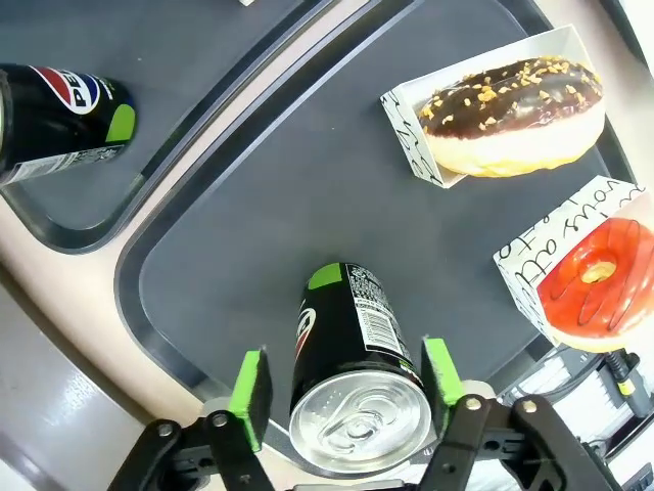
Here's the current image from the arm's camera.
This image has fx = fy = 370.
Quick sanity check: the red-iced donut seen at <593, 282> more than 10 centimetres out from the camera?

yes

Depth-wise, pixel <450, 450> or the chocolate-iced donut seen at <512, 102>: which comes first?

pixel <450, 450>

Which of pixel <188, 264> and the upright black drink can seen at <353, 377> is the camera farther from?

pixel <188, 264>

